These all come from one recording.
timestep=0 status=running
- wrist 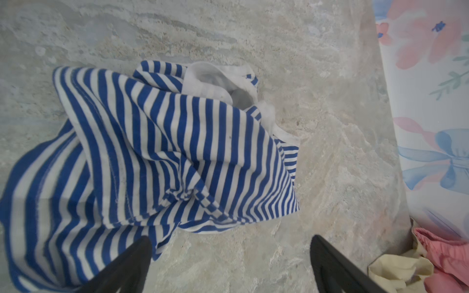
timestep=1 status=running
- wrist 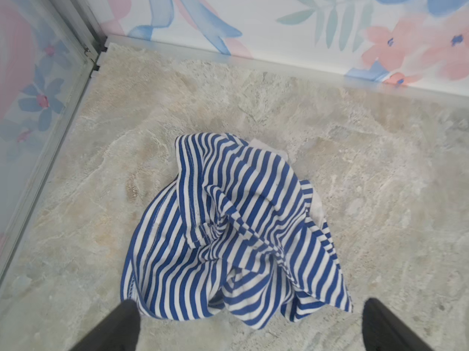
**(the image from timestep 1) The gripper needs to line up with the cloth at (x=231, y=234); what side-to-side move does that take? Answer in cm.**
left: 1.3 cm

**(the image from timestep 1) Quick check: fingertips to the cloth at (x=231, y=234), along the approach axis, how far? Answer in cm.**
8.7 cm

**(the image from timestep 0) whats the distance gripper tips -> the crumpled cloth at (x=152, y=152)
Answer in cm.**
7.6 cm

